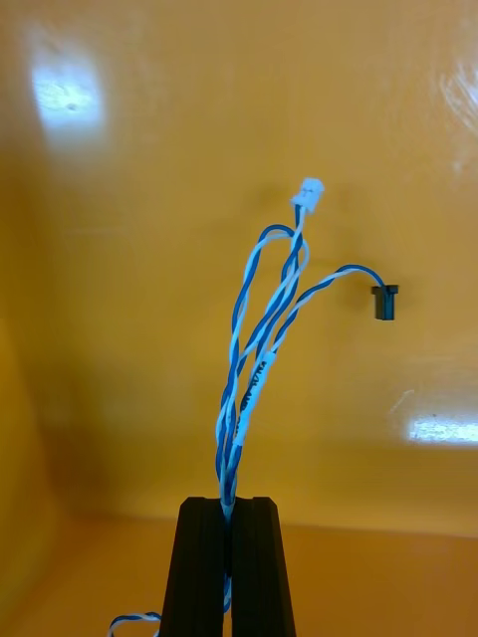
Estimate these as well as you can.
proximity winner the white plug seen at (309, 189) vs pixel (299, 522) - The white plug seen at (309, 189).
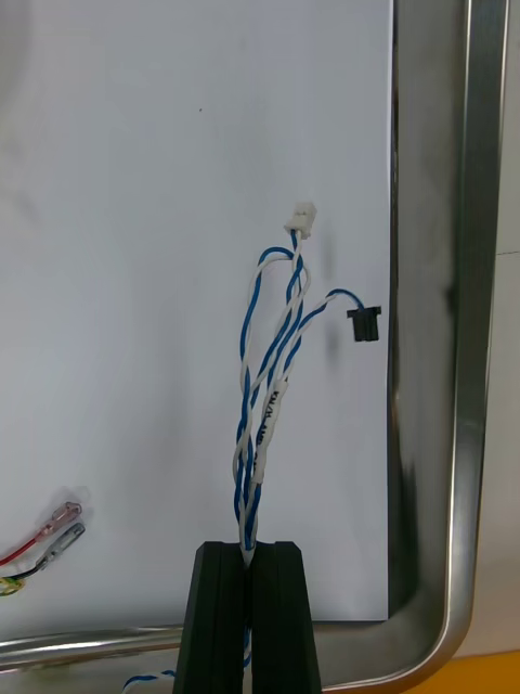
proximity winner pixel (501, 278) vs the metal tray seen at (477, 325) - The metal tray seen at (477, 325).
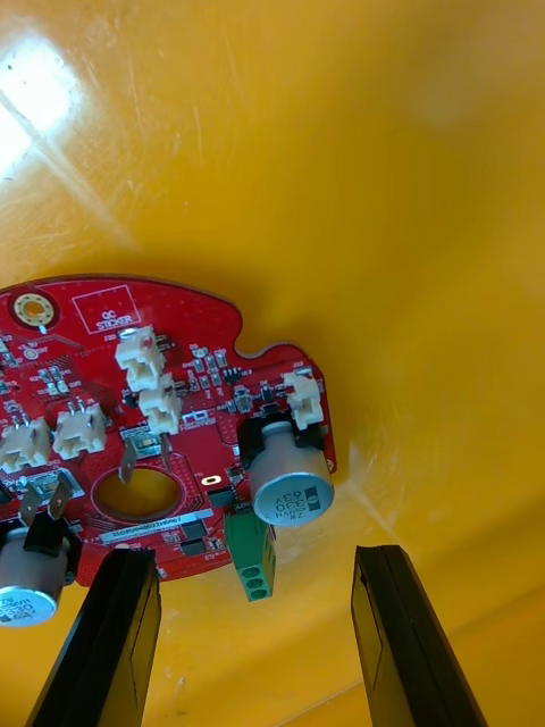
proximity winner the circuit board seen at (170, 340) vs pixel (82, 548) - The circuit board seen at (170, 340).
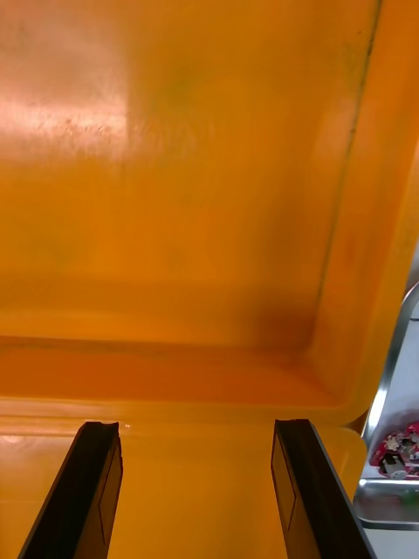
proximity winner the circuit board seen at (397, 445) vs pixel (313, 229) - Pixel (313, 229).
